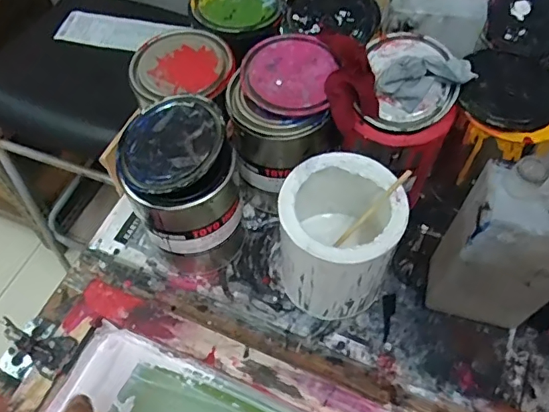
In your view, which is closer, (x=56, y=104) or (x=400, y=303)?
(x=400, y=303)

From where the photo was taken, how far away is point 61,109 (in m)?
1.179

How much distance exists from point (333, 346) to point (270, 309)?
7.5 centimetres

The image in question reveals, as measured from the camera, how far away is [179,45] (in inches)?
20.96

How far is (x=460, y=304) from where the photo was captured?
0.520 metres

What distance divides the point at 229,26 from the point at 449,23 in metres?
0.224

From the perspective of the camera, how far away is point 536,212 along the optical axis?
367 millimetres

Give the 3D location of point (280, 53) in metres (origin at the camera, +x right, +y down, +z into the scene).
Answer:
(0.006, -0.152, 0.502)

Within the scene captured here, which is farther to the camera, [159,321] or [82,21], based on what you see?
[82,21]

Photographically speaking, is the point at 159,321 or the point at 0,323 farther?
the point at 0,323

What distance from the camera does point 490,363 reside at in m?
0.506

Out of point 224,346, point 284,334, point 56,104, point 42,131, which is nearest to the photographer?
point 224,346

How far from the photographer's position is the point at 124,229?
57.9cm

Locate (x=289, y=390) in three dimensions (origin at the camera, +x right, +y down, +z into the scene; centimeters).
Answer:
(1.3, 15.8, 43.0)

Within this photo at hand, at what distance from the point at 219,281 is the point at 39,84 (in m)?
0.831

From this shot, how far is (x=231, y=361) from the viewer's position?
45.0 centimetres

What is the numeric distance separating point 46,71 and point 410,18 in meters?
0.929

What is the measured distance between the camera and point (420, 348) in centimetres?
51.8

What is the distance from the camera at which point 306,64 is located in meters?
0.499

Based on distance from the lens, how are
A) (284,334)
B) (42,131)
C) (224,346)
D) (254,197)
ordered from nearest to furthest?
(224,346) < (284,334) < (254,197) < (42,131)

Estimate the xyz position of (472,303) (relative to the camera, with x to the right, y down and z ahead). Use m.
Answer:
(0.202, 0.100, 0.515)

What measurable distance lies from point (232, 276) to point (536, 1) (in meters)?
0.439

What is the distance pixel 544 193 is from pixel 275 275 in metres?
0.282
